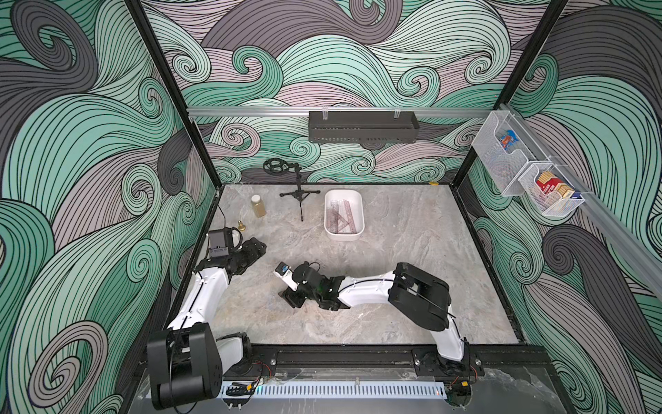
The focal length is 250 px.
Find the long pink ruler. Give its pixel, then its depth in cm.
(351, 220), 108.6 cm
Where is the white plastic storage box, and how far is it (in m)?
(344, 211), 1.124 m
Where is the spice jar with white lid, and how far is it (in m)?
(260, 210), 1.085 m
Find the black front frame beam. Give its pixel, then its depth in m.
(345, 357), 0.774 m
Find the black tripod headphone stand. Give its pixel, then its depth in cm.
(278, 166), 94.3 cm
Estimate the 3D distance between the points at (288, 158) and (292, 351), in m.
0.782
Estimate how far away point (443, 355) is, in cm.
63.2
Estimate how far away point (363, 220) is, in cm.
102.1
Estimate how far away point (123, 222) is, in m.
0.699
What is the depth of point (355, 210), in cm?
112.7
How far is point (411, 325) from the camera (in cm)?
82.1
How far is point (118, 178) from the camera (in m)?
0.679
